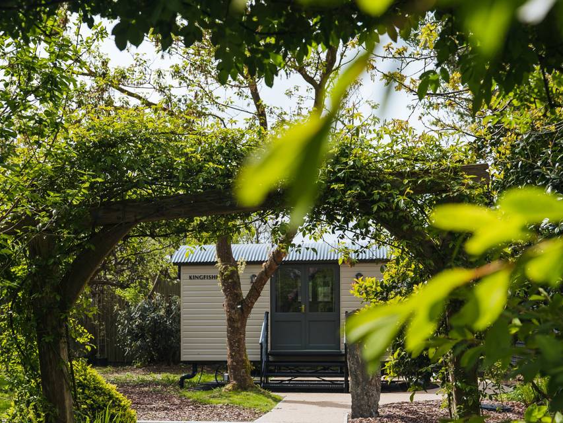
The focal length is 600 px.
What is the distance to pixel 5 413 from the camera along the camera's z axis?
539 cm

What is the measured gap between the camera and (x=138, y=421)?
7822 mm

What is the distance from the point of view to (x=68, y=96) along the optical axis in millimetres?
4104

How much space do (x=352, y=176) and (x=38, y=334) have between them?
306 cm

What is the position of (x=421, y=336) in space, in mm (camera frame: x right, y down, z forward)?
(96, 86, 410)

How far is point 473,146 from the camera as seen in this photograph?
5.05m

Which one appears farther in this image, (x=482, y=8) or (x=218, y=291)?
(x=218, y=291)

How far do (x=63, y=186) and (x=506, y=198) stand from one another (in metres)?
4.88

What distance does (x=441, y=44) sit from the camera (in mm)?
1843

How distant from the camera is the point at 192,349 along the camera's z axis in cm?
1397

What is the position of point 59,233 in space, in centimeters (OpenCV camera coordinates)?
(-191, 19, 512)

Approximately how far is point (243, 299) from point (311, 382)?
2.59 meters

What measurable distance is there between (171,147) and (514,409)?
619 cm

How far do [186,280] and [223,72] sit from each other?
12.7 meters

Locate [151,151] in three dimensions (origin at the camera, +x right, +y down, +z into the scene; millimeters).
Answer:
(-1113, -511, 5097)

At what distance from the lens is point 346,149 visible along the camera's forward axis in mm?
5155

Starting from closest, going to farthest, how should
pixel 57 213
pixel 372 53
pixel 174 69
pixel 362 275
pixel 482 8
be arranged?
pixel 482 8
pixel 372 53
pixel 57 213
pixel 174 69
pixel 362 275

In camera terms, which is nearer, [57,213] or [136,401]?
[57,213]

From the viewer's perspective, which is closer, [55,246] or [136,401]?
[55,246]

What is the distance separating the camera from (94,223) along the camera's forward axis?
5.24m

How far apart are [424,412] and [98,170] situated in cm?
561

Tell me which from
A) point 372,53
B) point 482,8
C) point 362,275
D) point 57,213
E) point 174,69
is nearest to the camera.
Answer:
point 482,8

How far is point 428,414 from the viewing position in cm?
795
